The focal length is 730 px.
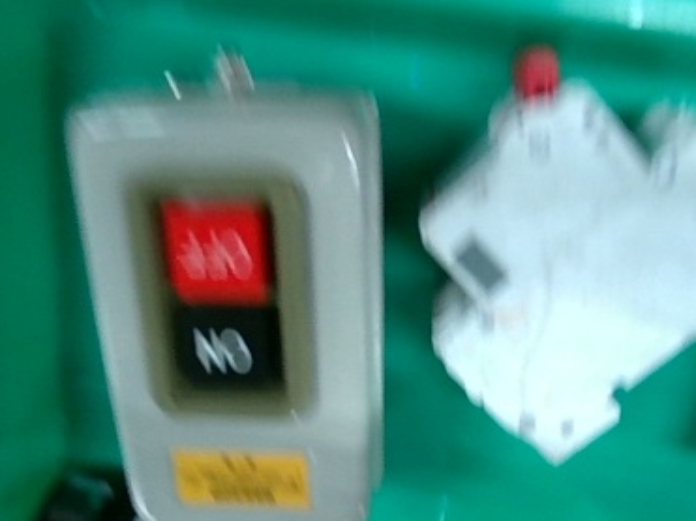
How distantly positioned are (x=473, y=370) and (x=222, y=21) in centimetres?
10.0

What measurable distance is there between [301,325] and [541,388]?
0.059 metres

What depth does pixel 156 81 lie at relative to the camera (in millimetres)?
185

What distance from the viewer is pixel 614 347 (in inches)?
6.26

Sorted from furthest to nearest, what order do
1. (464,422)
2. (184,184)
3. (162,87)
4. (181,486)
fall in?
(464,422) → (162,87) → (181,486) → (184,184)

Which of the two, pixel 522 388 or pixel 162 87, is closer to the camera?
pixel 522 388

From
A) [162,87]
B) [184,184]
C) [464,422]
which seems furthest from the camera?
[464,422]

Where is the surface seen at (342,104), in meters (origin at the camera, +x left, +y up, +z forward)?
(0.001, 0.030, 0.146)

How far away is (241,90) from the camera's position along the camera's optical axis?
15.1cm

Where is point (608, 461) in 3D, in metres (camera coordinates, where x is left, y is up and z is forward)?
(-0.078, -0.060, 0.207)

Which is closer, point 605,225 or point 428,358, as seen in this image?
point 605,225

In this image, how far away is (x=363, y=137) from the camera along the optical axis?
14.1 cm

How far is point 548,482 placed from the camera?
21.1 centimetres

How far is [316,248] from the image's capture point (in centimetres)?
14.3

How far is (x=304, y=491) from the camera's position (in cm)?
16.1

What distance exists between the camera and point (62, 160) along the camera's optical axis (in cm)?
19.4

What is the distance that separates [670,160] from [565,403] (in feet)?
0.191

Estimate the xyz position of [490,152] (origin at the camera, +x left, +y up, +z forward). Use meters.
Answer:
(-0.030, 0.022, 0.154)

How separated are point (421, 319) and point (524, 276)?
4.7cm

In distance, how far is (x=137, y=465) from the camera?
0.531 ft

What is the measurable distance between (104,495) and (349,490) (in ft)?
0.288

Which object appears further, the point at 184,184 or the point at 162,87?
the point at 162,87

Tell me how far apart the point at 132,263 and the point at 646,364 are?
11.3cm
